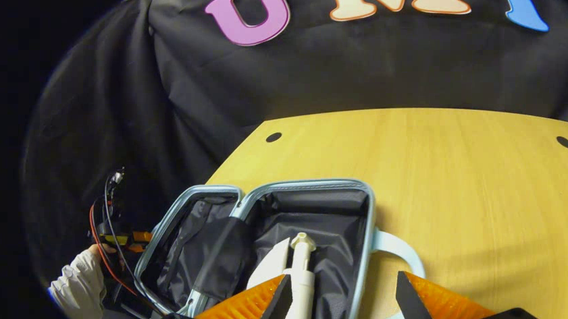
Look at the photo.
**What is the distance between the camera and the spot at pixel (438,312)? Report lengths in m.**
~0.058 meters

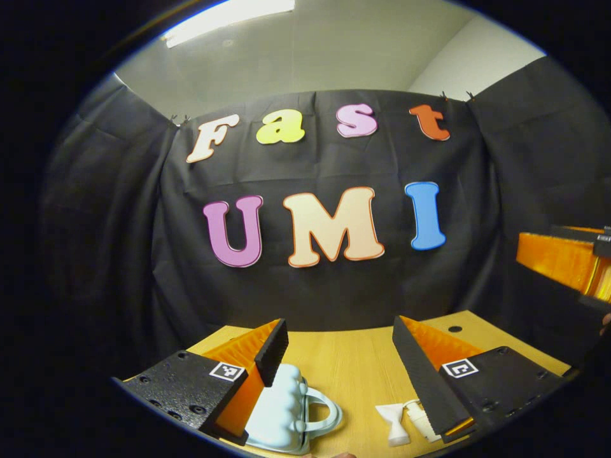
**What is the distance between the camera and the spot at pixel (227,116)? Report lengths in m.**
~0.916 meters

